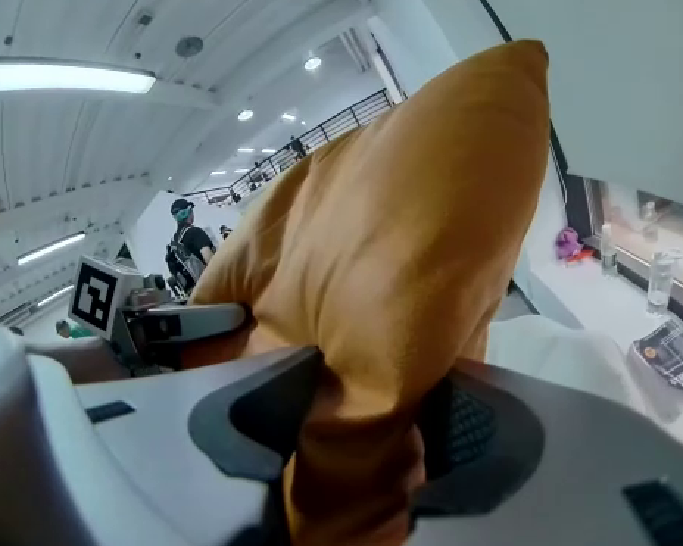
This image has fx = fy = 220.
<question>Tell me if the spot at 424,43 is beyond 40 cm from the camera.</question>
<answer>yes</answer>
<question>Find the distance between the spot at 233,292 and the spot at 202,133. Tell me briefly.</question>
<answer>Around 317.5 cm.</answer>
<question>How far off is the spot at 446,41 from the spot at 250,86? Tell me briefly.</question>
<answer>219.0 cm or so.</answer>
